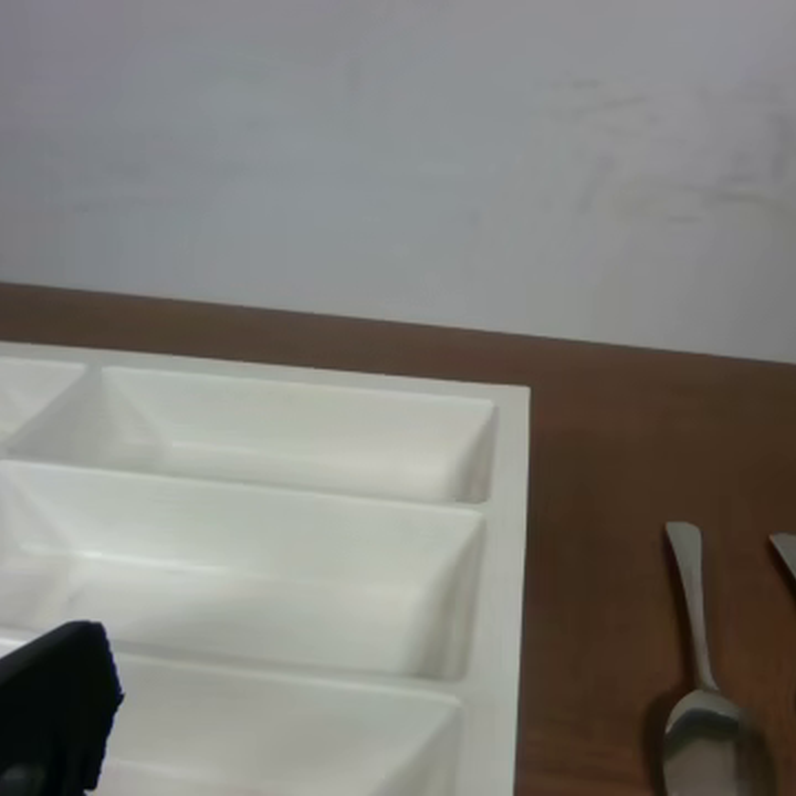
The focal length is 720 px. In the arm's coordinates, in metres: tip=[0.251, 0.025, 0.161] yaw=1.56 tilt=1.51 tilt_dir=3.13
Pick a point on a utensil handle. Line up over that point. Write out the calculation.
Utensil handle: pixel (684, 533)
Where the gripper would land: below the image
Offset right in the image ≈ 0.134 m
Offset up in the image ≈ 0.243 m
Image right, in the arm's axes = (cos(yaw), sin(yaw)) = (cos(1.56), sin(1.56)) = (0.011, 1.000)
Image up, in the arm's axes = (-sin(yaw), cos(yaw)) = (-1.000, 0.011)
Move = offset right × image right + offset up × image up = 0.134 × (0.011, 1.000) + 0.243 × (-1.000, 0.011) = (-0.242, 0.137) m
Target = tip + move = (0.251, 0.025) + (-0.242, 0.137) = (0.009, 0.162) m
Length of the move = √((-0.242)² + 0.137²) = 0.278 m
Lined up to begin with (within 0.02 m)? 0.278 ≥ 0.02, so no
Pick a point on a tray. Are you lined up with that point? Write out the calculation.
Tray: pixel (262, 511)
Where the gripper would land: below the image
Offset right in the image ≈ -0.084 m
Offset up in the image ≈ 0.203 m
Image right, in the arm's axes = (cos(yaw), sin(yaw)) = (cos(1.56), sin(1.56)) = (0.011, 1.000)
Image up, in the arm's axes = (-sin(yaw), cos(yaw)) = (-1.000, 0.011)
Move = offset right × image right + offset up × image up = -0.084 × (0.011, 1.000) + 0.203 × (-1.000, 0.011) = (-0.204, -0.082) m
Target = tip + move = (0.251, 0.025) + (-0.204, -0.082) = (0.047, -0.057) m
Length of the move = √((-0.204)² + (-0.082)²) = 0.220 m
Lined up (within 0.02 m)? 0.220 ≥ 0.02, so no
